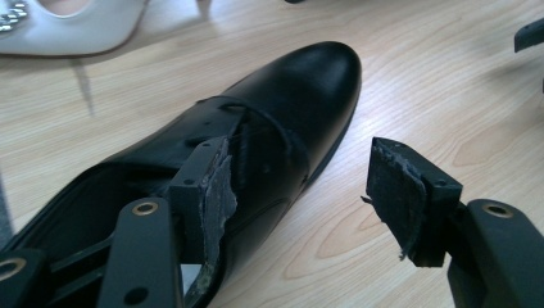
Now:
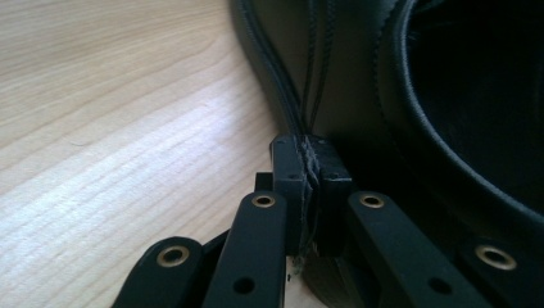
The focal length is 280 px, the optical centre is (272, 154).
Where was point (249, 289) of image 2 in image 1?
on the gripper
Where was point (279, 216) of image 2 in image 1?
on the gripper
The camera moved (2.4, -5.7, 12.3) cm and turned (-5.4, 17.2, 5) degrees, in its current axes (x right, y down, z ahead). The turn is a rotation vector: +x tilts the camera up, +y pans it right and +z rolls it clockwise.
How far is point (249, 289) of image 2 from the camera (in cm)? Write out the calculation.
Match in image 1: it moves with the camera, so can't triangulate
Depth ~ 5.3 cm
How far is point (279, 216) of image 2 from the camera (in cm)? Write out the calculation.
Match in image 1: it moves with the camera, so can't triangulate
Depth ~ 6.9 cm
